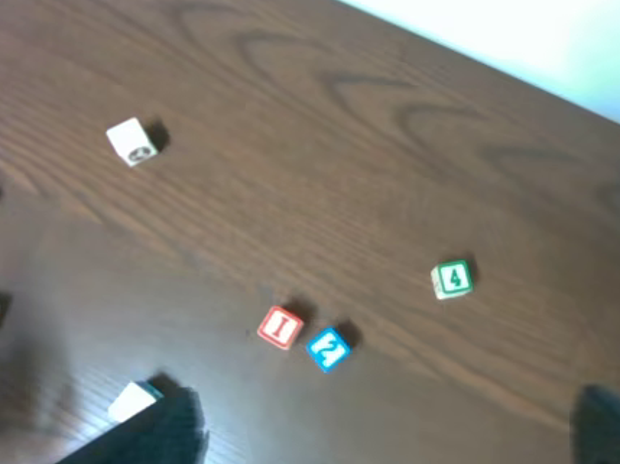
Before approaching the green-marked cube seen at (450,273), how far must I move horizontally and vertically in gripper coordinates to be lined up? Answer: right by 2.5 in; down by 5.4 in
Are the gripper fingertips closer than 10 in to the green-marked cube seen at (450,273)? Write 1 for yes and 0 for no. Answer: 0
